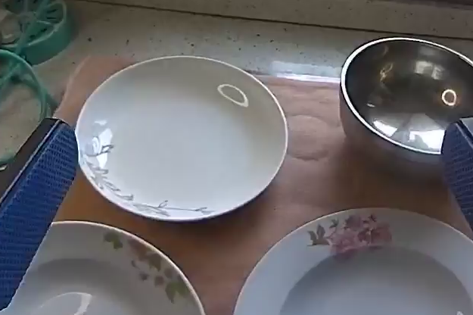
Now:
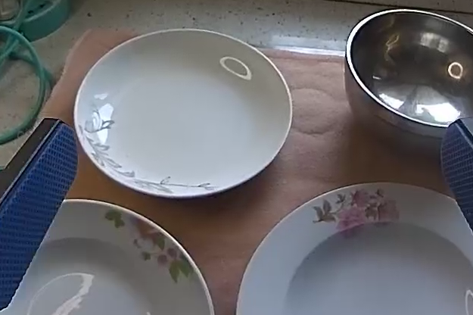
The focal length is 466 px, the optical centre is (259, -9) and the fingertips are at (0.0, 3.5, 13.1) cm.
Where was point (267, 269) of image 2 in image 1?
[262, 290]
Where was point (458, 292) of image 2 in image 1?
[449, 314]
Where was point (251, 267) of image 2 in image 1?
[246, 289]
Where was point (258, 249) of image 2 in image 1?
[253, 271]
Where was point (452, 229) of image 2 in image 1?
[445, 251]
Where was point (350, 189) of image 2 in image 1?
[343, 214]
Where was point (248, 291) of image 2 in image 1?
[243, 312]
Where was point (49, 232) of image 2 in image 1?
[48, 237]
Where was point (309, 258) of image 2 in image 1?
[303, 280]
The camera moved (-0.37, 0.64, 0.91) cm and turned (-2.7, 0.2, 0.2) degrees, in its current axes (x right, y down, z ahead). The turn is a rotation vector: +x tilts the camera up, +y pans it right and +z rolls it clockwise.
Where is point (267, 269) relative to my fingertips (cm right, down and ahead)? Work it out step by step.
In image 1: (262, 290)
Lens distortion: too large to triangulate
Depth by eye ≈ 26.8 cm
Right of the camera ≈ 0.5 cm
Down from the camera ≈ 18.3 cm
From the fingertips = (right, down, depth) − fingertips = (0.5, 18.3, 26.8) − (0.0, 3.5, 13.1) = (0.5, 14.8, 13.7) cm
If I closed now, would that point be between the fingertips? no
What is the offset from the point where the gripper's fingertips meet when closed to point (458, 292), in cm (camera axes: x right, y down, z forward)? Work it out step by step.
In image 1: (449, 314)
Lens distortion: too large to triangulate
Depth by eye ≈ 26.0 cm
Right of the camera ≈ 14.3 cm
Down from the camera ≈ 21.5 cm
From the fingertips = (right, down, depth) − fingertips = (14.3, 21.5, 26.0) − (0.0, 3.5, 13.1) = (14.3, 18.0, 12.9) cm
If I closed now, would that point be between the fingertips? no
